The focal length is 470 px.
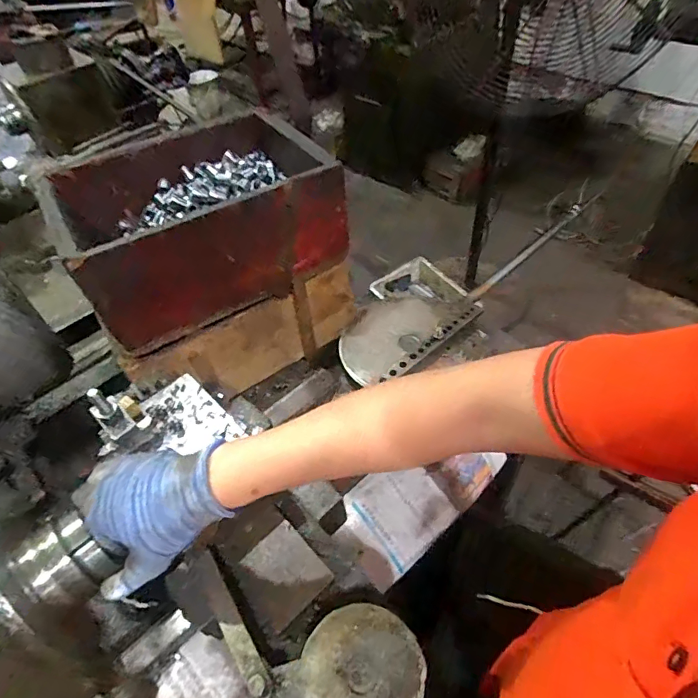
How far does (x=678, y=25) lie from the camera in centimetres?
158.0

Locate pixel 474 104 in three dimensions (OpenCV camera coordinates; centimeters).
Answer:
(63.3, -123.4, 237.5)

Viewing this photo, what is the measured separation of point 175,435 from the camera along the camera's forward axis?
0.503 m

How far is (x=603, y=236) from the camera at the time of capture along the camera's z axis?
2.028 meters

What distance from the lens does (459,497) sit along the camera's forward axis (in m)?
0.633

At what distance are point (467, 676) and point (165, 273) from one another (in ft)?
1.970

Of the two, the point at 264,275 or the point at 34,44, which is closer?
the point at 264,275

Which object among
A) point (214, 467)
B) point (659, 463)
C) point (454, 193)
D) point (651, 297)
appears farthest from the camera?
point (454, 193)

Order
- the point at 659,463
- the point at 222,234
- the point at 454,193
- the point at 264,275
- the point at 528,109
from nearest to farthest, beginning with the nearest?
the point at 659,463
the point at 222,234
the point at 264,275
the point at 528,109
the point at 454,193

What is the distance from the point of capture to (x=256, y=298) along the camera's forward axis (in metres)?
0.678

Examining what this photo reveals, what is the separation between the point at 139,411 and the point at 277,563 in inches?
8.54

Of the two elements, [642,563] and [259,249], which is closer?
[642,563]

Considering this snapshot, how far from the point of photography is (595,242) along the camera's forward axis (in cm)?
204.0

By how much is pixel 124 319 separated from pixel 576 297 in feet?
6.303

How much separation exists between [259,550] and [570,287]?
1983mm

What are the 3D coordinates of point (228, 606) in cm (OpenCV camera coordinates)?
(-10.4, 22.3, 40.4)

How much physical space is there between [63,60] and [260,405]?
0.940m

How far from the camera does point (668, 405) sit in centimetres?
24.7

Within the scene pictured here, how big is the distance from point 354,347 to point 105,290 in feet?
1.026

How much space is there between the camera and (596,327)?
200.7 centimetres

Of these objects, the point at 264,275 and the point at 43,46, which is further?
the point at 43,46

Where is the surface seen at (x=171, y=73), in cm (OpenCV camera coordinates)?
(-46.1, -71.7, 124.1)

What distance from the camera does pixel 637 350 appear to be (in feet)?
0.907
